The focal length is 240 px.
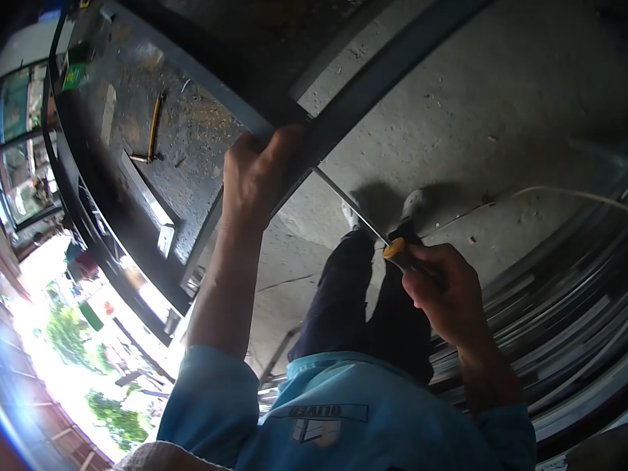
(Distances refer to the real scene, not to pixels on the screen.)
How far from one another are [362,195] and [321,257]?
456 millimetres

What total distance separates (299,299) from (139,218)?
1184 millimetres

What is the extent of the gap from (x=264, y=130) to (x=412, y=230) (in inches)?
32.16

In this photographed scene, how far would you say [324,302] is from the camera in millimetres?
603

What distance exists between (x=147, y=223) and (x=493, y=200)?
1.177 m

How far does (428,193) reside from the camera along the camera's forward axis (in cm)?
89.5

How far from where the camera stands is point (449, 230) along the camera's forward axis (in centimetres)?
93.5

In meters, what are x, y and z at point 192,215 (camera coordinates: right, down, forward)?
(-0.214, -0.033, 0.388)

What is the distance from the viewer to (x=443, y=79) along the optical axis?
2.179ft

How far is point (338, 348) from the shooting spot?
48.2 centimetres

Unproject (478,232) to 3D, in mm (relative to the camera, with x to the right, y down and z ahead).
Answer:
(714, -9, 880)

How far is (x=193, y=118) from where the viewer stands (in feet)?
0.963

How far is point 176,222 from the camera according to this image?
1.364 feet

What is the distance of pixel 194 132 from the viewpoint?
305 mm

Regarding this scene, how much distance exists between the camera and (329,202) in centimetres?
108.5

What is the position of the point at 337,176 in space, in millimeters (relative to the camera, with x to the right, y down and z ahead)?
(99, -250, 998)
